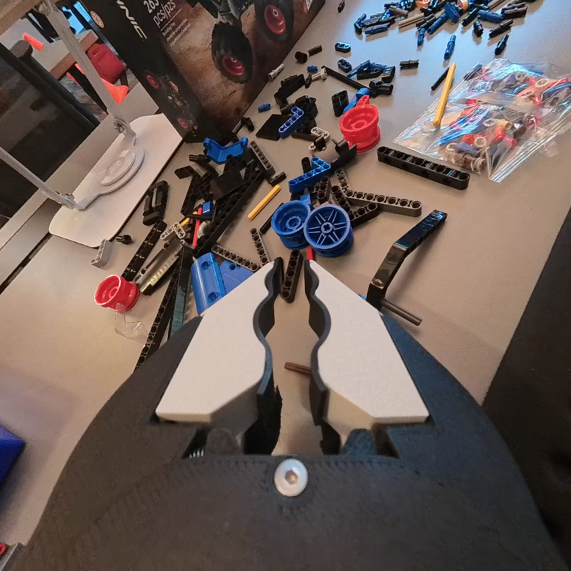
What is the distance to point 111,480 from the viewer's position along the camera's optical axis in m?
0.052

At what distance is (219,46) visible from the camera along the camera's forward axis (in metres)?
0.278

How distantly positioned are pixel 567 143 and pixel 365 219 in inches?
4.91

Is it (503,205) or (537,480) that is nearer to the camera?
(537,480)

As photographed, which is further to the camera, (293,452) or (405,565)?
(293,452)

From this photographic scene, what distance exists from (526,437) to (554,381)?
0.083 feet

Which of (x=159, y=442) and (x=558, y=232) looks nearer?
(x=159, y=442)

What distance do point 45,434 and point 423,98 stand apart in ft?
1.368

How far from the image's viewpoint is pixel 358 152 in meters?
0.223

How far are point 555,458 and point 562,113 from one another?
0.199 metres

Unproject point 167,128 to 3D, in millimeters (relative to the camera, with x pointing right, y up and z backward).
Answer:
(-164, 218, -383)

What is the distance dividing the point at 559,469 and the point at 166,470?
130mm

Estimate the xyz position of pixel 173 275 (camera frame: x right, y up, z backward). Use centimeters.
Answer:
(-9.7, 0.8, -23.5)

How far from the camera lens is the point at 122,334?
23.8cm

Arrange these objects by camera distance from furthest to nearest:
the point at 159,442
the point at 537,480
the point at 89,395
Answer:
the point at 89,395 → the point at 537,480 → the point at 159,442

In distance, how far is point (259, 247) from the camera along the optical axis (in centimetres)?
21.6

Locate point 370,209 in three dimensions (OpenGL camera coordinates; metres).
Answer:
(0.061, 0.054, -0.190)

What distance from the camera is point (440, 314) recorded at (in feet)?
0.477

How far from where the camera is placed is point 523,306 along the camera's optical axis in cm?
13.2

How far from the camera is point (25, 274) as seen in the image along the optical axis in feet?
1.180

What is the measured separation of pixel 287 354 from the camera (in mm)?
171

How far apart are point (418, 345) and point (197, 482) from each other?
68mm

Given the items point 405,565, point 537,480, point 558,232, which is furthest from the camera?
point 558,232
